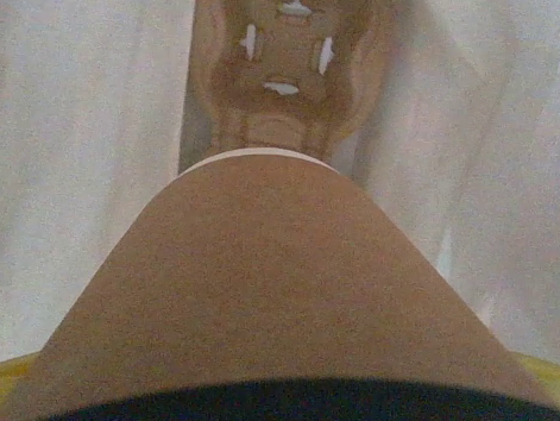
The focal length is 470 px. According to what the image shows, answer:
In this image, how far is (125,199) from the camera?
320 mm

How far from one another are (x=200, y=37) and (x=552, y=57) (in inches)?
8.89

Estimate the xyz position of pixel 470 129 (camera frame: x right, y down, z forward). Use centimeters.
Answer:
(12.7, -5.5, 31.2)

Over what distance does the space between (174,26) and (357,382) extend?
0.899ft

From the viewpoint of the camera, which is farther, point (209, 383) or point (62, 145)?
point (62, 145)

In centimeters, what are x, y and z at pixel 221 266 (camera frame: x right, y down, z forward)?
(-0.9, 0.9, 7.1)

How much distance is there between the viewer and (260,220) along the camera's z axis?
0.08 metres

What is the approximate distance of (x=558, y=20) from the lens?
0.29 meters

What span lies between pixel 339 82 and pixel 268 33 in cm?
5.8

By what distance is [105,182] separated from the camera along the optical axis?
31.5 cm

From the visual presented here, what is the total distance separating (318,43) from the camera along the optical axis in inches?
12.18

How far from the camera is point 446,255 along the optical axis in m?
0.34

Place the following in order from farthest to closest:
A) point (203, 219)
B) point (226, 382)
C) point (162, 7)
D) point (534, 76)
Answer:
1. point (534, 76)
2. point (162, 7)
3. point (203, 219)
4. point (226, 382)

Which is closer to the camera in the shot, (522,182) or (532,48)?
(532,48)

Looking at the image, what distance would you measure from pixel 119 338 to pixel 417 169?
295 millimetres

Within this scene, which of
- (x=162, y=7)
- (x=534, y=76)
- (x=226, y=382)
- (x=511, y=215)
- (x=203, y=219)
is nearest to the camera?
(x=226, y=382)

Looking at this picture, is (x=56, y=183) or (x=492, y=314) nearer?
(x=56, y=183)

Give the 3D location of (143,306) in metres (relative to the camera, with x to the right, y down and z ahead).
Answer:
(-0.020, 0.014, 0.067)

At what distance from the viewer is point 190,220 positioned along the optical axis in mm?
90

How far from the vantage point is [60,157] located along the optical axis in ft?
1.02

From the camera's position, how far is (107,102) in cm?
29.4

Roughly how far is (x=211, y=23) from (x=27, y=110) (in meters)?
0.13

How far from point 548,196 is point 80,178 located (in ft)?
1.07
